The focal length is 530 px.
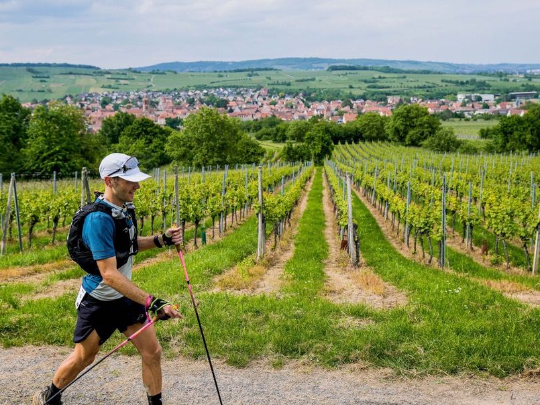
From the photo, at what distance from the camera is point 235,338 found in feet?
22.0

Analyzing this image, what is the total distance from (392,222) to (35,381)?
16.0 metres

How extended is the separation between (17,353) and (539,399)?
5872 millimetres

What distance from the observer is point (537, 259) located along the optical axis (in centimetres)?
1241

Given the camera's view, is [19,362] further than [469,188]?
No

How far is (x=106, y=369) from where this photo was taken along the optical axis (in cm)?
586

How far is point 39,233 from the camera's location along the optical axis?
18.1 meters

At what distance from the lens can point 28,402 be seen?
4.96 m

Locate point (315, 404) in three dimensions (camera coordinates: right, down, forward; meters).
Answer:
(0.44, 1.95, 5.07)

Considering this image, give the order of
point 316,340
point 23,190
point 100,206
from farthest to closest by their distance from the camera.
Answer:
point 23,190 > point 316,340 > point 100,206

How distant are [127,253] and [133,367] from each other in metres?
2.16

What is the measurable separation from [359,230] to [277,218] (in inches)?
146

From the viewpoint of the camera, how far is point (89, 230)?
13.4 ft

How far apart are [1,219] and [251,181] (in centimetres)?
1276

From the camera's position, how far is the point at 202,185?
68.3 ft

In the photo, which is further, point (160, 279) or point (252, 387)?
point (160, 279)

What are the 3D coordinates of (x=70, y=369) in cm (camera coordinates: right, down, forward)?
(-170, 143, 438)

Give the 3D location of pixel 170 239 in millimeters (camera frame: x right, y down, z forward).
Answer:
(-896, 331, 4740)

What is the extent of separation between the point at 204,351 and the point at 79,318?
229 cm

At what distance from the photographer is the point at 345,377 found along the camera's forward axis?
19.1 feet

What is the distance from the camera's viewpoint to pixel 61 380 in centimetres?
440

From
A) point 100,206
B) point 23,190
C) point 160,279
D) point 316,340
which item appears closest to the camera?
point 100,206

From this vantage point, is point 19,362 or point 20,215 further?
point 20,215
